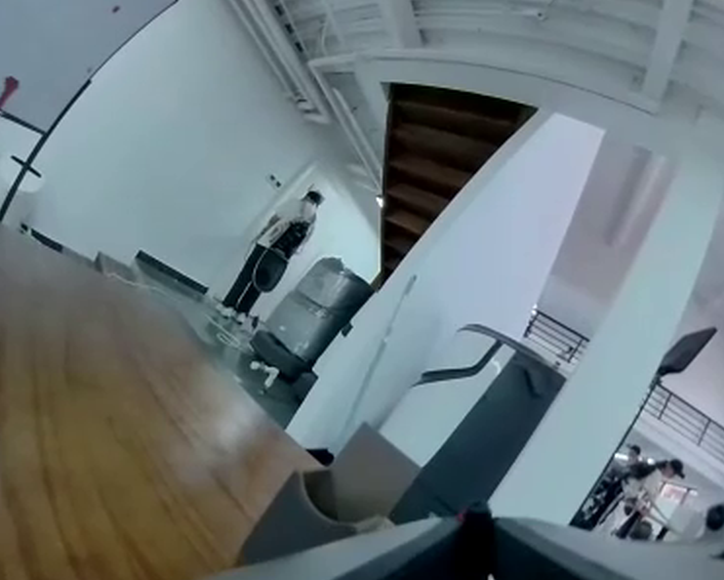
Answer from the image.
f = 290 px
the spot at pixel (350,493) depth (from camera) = 25.9 centimeters.
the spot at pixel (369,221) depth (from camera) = 482.1 centimeters.
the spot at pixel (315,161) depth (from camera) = 382.8 centimeters.
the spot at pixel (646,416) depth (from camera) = 373.9 centimeters.
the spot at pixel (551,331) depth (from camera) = 530.1 centimeters.
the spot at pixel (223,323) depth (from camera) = 301.8 centimeters.
